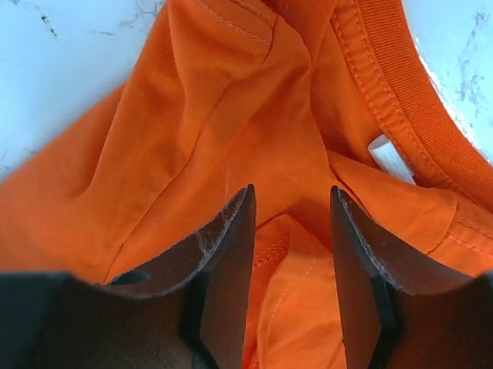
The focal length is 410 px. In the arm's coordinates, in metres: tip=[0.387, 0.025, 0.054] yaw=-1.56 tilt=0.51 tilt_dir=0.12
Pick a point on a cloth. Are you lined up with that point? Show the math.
Cloth: at (279, 63)
Where the gripper would land: (295, 170)
Gap right in the picture ~ -0.006 m
Gap up in the picture ~ 0.045 m
Picture right, in the arm's axes = (cos(yaw), sin(yaw)) = (cos(-1.56), sin(-1.56)) = (0.011, -1.000)
Picture up, in the arm's axes = (-sin(yaw), cos(yaw)) = (1.000, 0.011)
Move = gap right * picture right + gap up * picture up = -0.006 * (0.011, -1.000) + 0.045 * (1.000, 0.011) = (0.045, 0.006) m
Goal = tip + move = (0.387, 0.025) + (0.045, 0.006) = (0.432, 0.031) m
Distance to move = sqrt(0.045**2 + 0.006**2) = 0.045 m
Lined up (within 0.02 m)? 0.045 >= 0.02, so no
